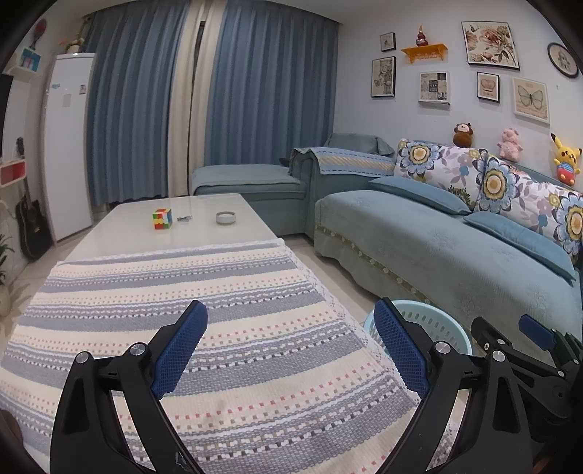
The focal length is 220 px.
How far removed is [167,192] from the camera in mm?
1990

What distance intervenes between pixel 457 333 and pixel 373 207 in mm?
711

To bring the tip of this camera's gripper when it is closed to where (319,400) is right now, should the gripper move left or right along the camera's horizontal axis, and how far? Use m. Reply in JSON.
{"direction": "right", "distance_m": 0.033}

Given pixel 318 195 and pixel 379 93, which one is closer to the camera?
pixel 318 195

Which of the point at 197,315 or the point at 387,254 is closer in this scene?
the point at 197,315

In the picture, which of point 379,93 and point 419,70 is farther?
point 379,93

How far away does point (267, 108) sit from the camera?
2080 millimetres

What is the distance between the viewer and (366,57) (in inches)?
66.49

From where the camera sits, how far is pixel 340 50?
1983 millimetres

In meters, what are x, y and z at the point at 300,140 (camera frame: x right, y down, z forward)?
(0.095, -1.145, 2.377)

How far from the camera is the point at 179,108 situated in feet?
5.591

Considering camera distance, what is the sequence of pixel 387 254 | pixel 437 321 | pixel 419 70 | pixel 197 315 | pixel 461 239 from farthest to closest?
pixel 419 70, pixel 387 254, pixel 461 239, pixel 437 321, pixel 197 315

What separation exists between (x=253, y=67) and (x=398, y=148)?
169.8 centimetres

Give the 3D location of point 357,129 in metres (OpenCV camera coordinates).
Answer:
(0.705, -1.190, 2.105)

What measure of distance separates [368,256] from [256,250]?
610 millimetres

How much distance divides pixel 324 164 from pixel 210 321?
1110mm

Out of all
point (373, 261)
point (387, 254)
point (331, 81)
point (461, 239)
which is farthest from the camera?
point (331, 81)

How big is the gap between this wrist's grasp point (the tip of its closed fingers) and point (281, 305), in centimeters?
26.4

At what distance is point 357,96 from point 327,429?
262.0 centimetres

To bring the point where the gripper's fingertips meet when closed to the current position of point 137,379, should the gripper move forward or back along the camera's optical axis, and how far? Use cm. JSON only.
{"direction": "back", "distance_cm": 8.2}

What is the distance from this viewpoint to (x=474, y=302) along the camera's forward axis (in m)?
0.525

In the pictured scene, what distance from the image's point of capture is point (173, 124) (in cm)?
174.7

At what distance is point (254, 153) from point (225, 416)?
2.367 m

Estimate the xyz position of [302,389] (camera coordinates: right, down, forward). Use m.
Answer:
(0.013, 0.180, 0.230)

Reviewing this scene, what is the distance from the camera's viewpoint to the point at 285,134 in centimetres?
227.5

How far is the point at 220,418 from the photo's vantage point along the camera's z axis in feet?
0.594

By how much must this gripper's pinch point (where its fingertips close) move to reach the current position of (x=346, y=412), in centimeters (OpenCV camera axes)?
(6.3, 16.2, 6.8)
